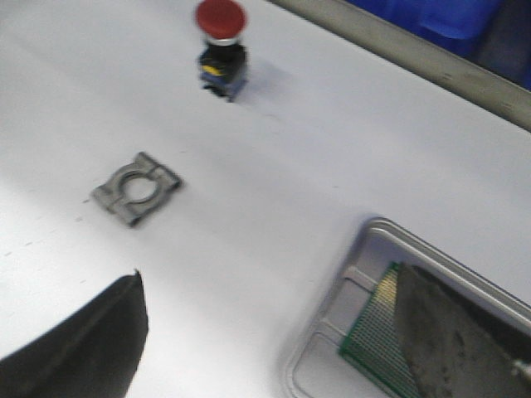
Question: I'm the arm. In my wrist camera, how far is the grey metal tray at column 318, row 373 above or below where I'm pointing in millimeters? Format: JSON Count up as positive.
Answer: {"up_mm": -133}

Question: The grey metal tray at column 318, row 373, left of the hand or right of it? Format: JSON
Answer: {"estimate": "right"}

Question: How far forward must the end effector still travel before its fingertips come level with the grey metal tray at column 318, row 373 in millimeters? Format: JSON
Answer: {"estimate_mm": 109}

